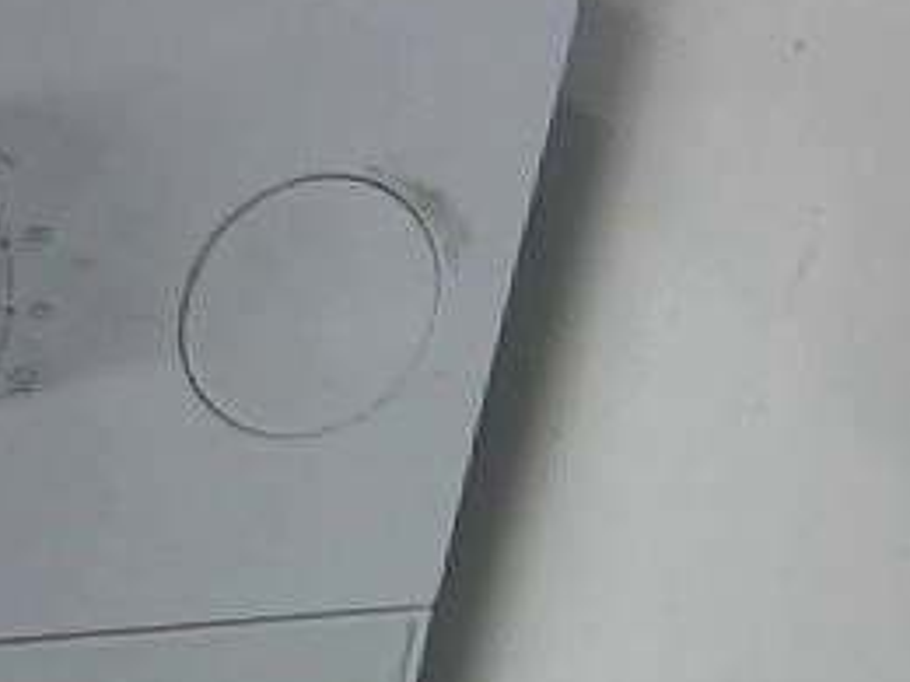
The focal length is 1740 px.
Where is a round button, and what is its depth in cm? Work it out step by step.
Pixel: (313, 306)
Edges: (211, 407), (412, 207)
Size in the image = √((412 - 211)² + (407 - 207)²) = 284 px
Physical size ≈ 3.5 cm
Distance = focal length · physical size / size in the image = 1740 · 3.5 / 284 = 21.4 cm
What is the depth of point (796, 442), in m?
0.20
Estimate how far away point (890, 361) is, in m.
0.19
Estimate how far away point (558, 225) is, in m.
0.25
